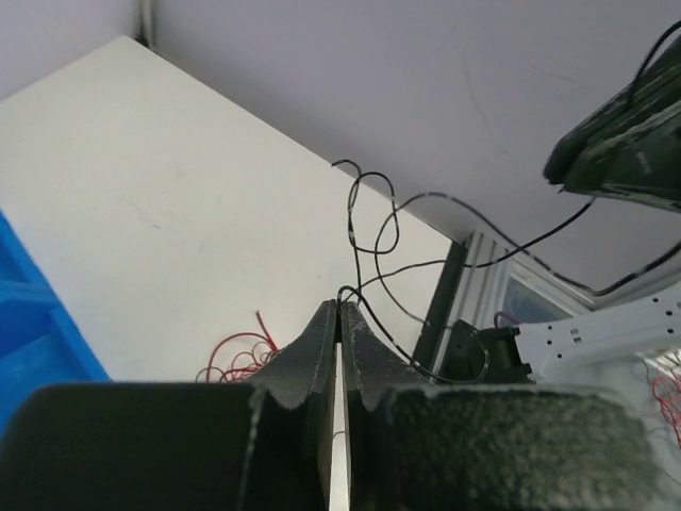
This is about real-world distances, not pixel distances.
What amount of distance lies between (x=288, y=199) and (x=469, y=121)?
12.33 inches

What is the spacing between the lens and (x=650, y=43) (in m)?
0.492

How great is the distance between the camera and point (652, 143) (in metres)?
0.121

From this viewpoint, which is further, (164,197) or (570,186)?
(164,197)

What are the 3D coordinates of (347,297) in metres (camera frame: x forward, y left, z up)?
(0.634, -0.006, -0.054)

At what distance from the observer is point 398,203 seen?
82.1 cm

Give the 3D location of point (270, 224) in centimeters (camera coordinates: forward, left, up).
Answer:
(64.9, 11.3, 5.9)

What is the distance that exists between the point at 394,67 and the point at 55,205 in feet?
1.700

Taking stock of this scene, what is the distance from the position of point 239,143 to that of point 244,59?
0.163m

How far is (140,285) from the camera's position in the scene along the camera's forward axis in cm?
53.2

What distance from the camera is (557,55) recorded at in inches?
21.27

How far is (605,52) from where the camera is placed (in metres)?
0.517

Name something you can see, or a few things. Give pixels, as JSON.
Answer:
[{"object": "cable", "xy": [367, 213]}]

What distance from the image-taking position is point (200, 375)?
1.664 ft

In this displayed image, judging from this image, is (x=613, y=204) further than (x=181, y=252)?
Yes

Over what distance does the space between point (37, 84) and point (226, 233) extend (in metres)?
0.362

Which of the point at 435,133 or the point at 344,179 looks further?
the point at 344,179

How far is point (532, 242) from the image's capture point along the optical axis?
773mm
